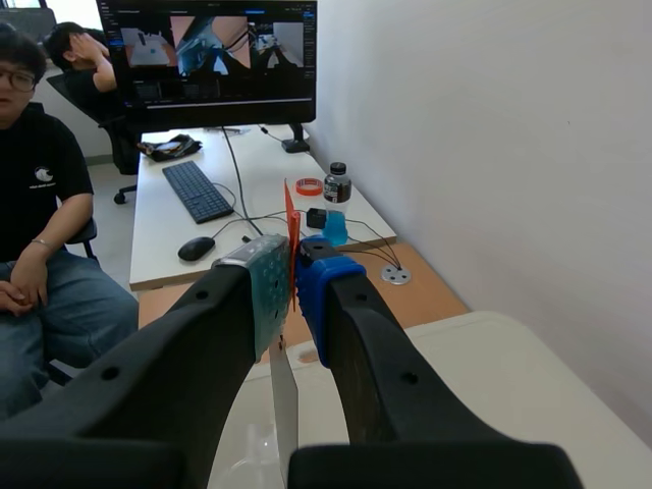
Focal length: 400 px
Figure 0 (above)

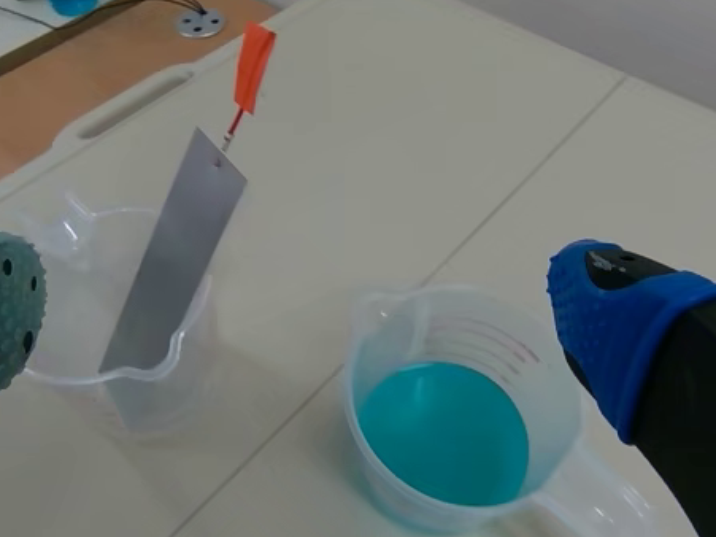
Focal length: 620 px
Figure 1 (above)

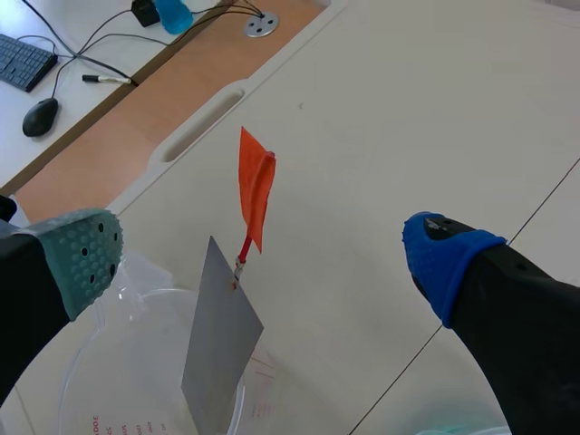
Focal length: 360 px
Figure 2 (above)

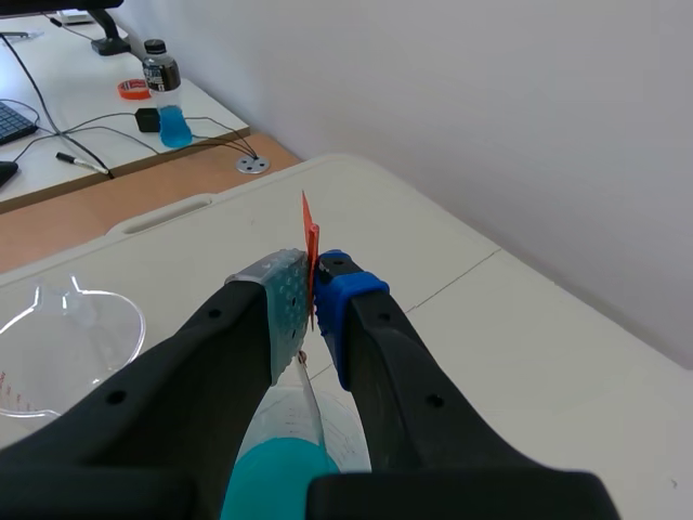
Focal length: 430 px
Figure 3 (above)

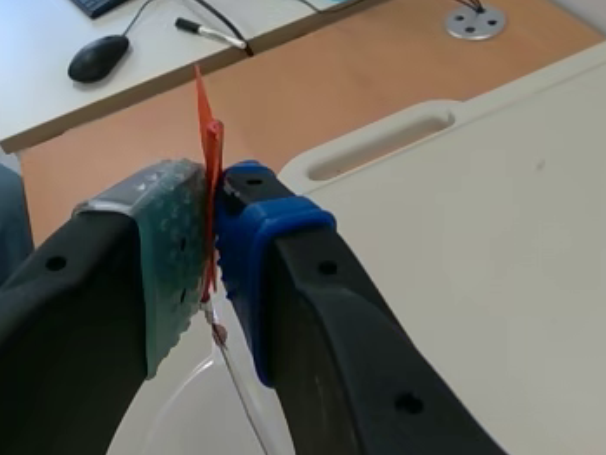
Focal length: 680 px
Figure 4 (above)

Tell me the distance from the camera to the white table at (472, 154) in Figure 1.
It's roughly 430 mm from the lens.
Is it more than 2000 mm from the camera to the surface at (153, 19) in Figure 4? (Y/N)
N
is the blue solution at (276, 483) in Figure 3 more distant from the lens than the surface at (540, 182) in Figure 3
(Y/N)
N
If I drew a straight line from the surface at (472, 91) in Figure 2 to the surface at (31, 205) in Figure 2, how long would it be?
Somewhere around 765 mm.
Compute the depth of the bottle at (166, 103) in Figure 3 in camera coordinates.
The bottle at (166, 103) in Figure 3 sits about 926 mm away.
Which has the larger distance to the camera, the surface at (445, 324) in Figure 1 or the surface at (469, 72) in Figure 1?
My answer is the surface at (469, 72) in Figure 1.
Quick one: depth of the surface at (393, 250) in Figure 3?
Close to 465 mm.
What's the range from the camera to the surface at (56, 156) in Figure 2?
Roughly 715 mm from the viewpoint.
